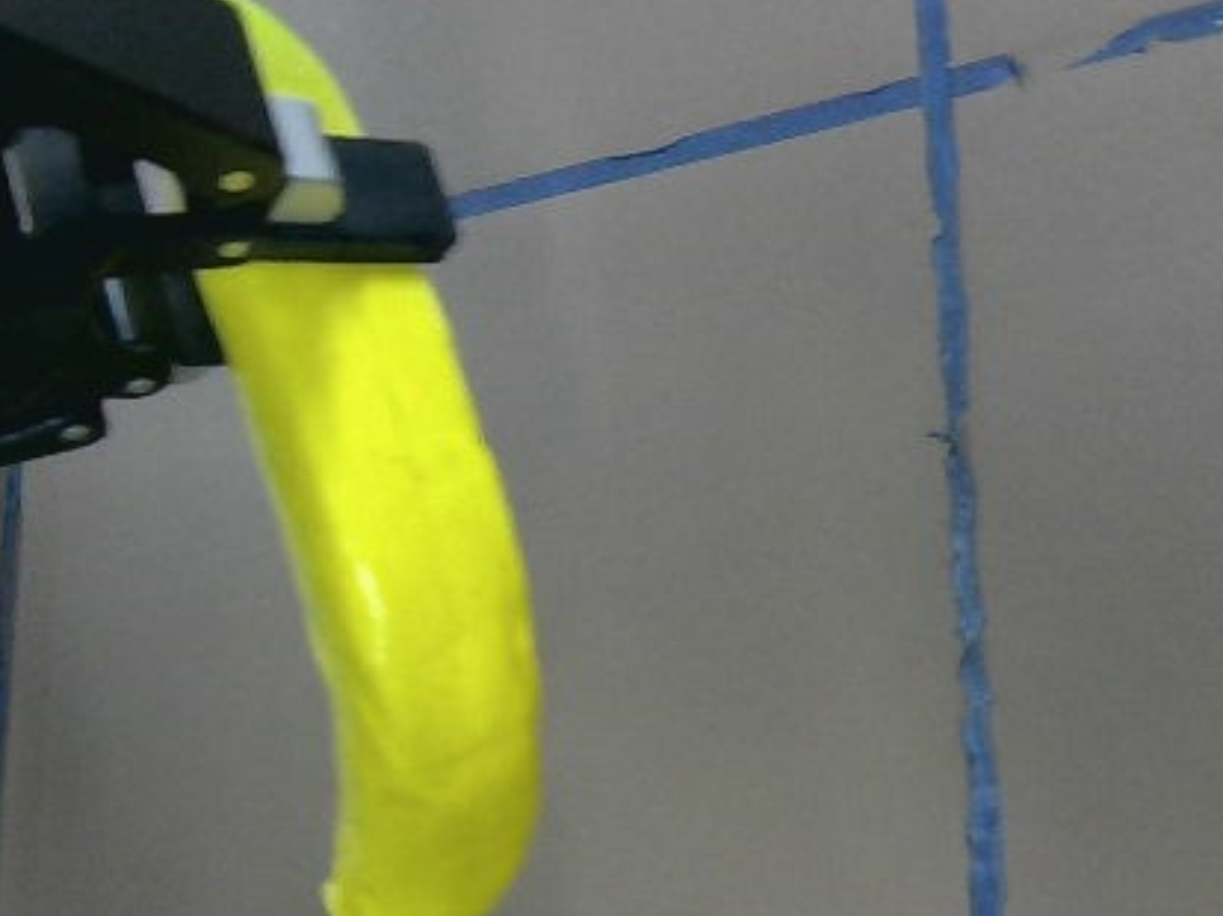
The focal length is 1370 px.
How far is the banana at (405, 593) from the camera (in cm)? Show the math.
Physical size ≈ 4.0 cm
Edges: (305, 613), (522, 570)
Size in pixels = √((522 - 305)² + (613 - 570)²) = 221 px
Distance from the camera = focal length · physical size / size in pixels = 1370 · 4.0 / 221 = 24.8 cm
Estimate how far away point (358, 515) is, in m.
0.244
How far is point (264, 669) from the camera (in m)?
0.501
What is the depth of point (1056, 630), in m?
0.376
